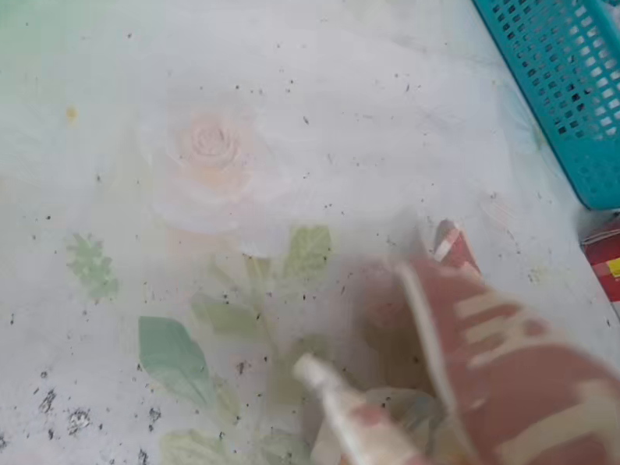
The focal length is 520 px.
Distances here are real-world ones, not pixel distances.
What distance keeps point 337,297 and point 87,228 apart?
0.17m

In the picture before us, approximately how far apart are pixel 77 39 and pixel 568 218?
490mm

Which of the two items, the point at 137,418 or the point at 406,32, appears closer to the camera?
the point at 137,418

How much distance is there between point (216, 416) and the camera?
272 mm

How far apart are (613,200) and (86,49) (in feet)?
1.68

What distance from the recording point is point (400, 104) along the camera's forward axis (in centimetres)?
46.3

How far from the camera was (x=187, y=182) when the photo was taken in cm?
30.5

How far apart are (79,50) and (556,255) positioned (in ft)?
1.47

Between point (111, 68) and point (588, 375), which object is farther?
point (111, 68)

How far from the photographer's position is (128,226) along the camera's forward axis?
27.3 cm

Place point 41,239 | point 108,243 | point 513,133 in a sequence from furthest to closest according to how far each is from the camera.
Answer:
point 513,133, point 108,243, point 41,239

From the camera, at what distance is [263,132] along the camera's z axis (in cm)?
35.6

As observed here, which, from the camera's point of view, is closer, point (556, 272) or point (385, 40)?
point (385, 40)

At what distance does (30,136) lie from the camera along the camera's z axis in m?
0.25

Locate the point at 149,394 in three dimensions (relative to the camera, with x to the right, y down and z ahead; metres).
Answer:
(-0.081, 0.074, 0.253)

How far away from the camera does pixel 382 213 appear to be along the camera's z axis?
1.323 feet

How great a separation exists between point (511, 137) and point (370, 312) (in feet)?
0.94

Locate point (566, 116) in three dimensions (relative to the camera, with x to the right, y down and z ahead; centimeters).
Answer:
(25.1, -11.1, 57.5)

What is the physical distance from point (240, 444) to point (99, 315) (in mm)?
97

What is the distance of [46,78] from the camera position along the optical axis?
26.8 cm

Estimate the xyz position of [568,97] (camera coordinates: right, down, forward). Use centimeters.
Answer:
(24.9, -12.7, 56.5)

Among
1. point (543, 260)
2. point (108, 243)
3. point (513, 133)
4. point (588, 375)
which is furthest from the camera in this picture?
point (513, 133)

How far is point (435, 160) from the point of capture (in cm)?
46.7
